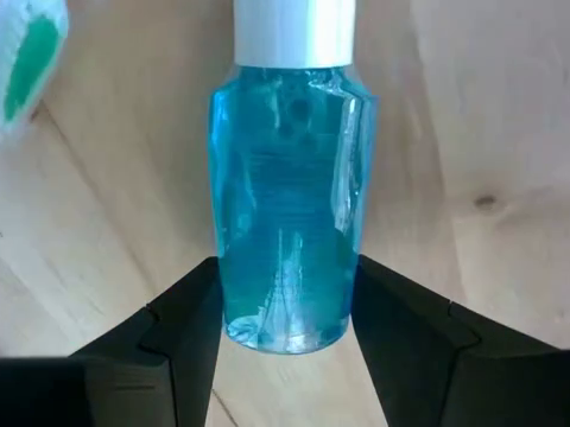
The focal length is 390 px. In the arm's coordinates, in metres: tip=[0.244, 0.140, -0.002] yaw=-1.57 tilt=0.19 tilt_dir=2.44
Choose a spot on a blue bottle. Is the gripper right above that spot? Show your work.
Blue bottle: at (293, 106)
Going straight down, the gripper lands at: (292, 276)
Offset right in the image ~ -0.002 m
Offset up in the image ~ 0.051 m
Image right, in the arm's axes = (cos(yaw), sin(yaw)) = (cos(-1.57), sin(-1.57)) = (0.001, -1.000)
Image up, in the arm's axes = (-sin(yaw), cos(yaw)) = (1.000, 0.001)
Move = offset right * image right + offset up * image up = -0.002 * (0.001, -1.000) + 0.051 * (1.000, 0.001) = (0.051, 0.002) m
New position = tip + move = (0.244, 0.140) + (0.051, 0.002) = (0.295, 0.142) m
Distance to move = sqrt(0.051**2 + 0.002**2) = 0.051 m
Lined up (within 0.02 m)? 0.051 >= 0.02, so no
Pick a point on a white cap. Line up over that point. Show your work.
White cap: at (293, 33)
Going straight down, the gripper lands at: (292, 276)
Offset right in the image ~ -0.003 m
Offset up in the image ~ 0.064 m
Image right, in the arm's axes = (cos(yaw), sin(yaw)) = (cos(-1.57), sin(-1.57)) = (0.001, -1.000)
Image up, in the arm's axes = (-sin(yaw), cos(yaw)) = (1.000, 0.001)
Move = offset right * image right + offset up * image up = -0.003 * (0.001, -1.000) + 0.064 * (1.000, 0.001) = (0.064, 0.003) m
New position = tip + move = (0.244, 0.140) + (0.064, 0.003) = (0.308, 0.143) m
Distance to move = sqrt(0.064**2 + 0.003**2) = 0.064 m
Lined up to begin with (within 0.02 m)? 0.064 >= 0.02, so no
